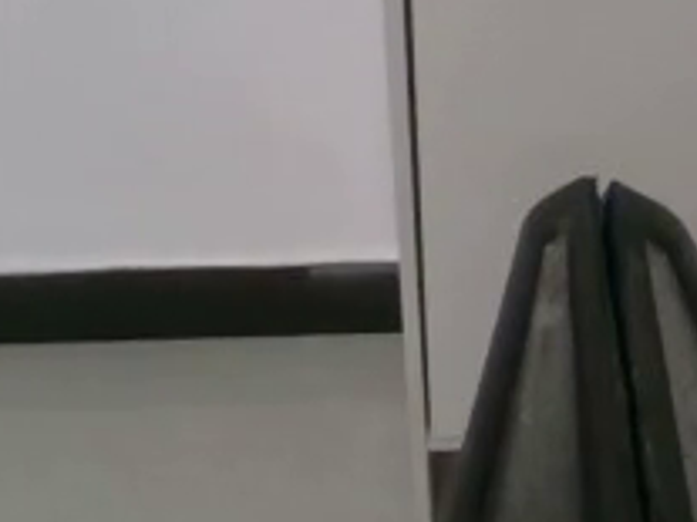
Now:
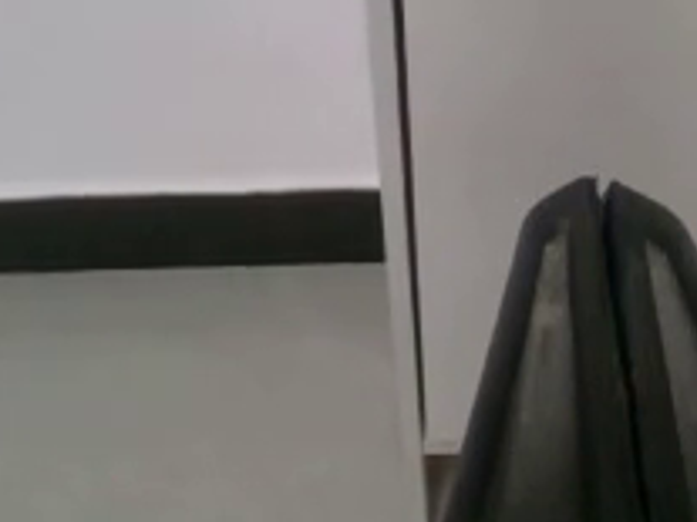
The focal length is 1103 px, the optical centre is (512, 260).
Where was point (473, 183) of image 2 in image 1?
[475, 187]
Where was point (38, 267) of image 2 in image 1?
[93, 335]
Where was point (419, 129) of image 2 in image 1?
[434, 140]
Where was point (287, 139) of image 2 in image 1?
[315, 217]
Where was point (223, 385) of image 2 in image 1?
[255, 431]
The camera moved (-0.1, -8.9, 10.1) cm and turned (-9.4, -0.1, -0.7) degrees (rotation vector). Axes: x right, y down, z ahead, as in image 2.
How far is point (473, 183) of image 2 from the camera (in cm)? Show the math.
Match in image 1: (475, 187)
Lens distortion: small
With the camera's turn undone = (475, 187) rotated by (9.4, 0.1, 0.7) degrees = (478, 1)
Shift in y = 1 − 183 = -182 px
Pixels from centre = 1 − 260 = -259 px
Depth = (focal length × move down − pixels from centre × move ahead) ÷ shift = (1103 × (-8.9) − (-259) × 10.1) ÷ (-182) = (-9816.7 − (-2615.9)) ÷ (-182) = -7200.8 ÷ (-182) = 39.6 cm
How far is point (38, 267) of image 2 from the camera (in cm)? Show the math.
Match in image 1: (93, 335)
Lens distortion: small
With the camera's turn undone = (93, 335) rotated by (9.4, 0.1, 0.7) degrees = (94, 148)
Shift in y = 148 − 267 = -119 px
Pixels from centre = 148 − 260 = -112 px
Depth = (focal length × move down − pixels from centre × move ahead) ÷ shift = (1103 × (-8.9) − (-112) × 10.1) ÷ (-119) = (-9816.7 − (-1131.2)) ÷ (-119) = -8685.5 ÷ (-119) = 73.0 cm
